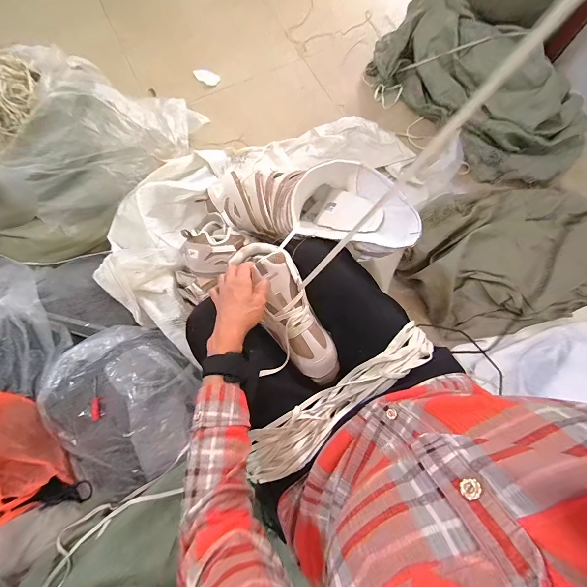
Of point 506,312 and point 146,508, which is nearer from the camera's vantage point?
point 146,508

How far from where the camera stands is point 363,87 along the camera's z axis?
106.0 centimetres

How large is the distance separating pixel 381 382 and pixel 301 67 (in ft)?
3.94

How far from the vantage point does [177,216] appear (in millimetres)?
848

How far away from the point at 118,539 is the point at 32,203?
2.788 ft

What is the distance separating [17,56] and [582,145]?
1818mm

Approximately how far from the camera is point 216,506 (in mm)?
271

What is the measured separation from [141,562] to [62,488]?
258 millimetres

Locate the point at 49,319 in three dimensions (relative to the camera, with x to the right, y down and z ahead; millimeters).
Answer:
(-611, 65, 728)

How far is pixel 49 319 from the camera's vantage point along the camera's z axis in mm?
727

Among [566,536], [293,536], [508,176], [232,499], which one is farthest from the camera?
[508,176]

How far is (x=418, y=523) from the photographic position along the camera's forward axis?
17.7 cm

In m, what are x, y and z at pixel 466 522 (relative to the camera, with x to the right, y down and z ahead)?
(0.102, 0.135, 0.170)

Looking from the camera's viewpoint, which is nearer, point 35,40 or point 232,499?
point 232,499

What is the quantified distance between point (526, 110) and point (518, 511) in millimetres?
1107

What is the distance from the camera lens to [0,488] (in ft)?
2.00

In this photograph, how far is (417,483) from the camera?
201 mm

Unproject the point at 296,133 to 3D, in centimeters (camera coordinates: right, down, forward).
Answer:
(1.0, -58.9, 107.0)

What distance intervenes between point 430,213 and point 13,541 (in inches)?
47.92

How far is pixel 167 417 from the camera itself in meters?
0.62

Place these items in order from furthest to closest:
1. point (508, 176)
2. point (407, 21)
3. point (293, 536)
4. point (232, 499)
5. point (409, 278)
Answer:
point (407, 21), point (508, 176), point (409, 278), point (293, 536), point (232, 499)

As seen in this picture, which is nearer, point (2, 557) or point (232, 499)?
point (232, 499)

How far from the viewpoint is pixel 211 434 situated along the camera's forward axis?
0.31 meters
